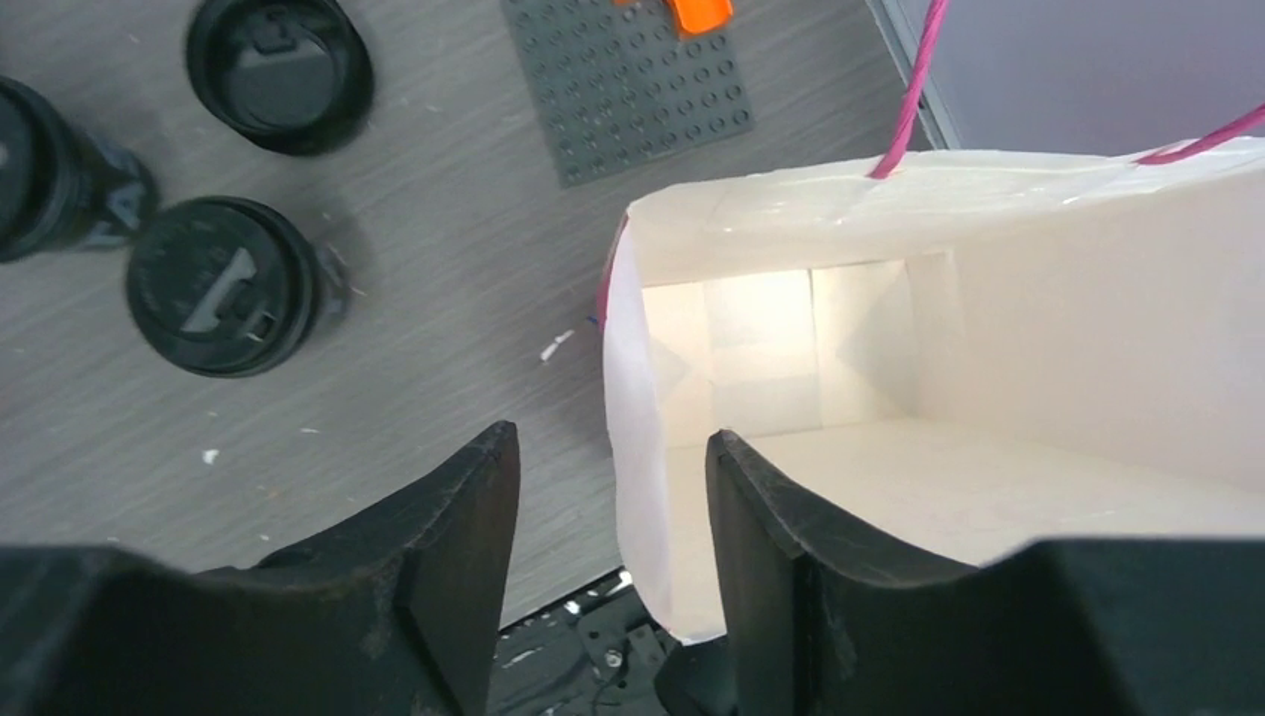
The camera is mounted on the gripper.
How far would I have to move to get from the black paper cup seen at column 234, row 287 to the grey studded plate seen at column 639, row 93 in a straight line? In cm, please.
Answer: About 26 centimeters.
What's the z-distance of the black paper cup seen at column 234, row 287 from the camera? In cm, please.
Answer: About 31 centimeters.
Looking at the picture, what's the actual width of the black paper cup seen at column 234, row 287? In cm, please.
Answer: About 9 centimeters.
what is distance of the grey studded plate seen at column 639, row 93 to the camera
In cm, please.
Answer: About 40 centimeters.
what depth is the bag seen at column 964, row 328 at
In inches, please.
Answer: About 15 inches.
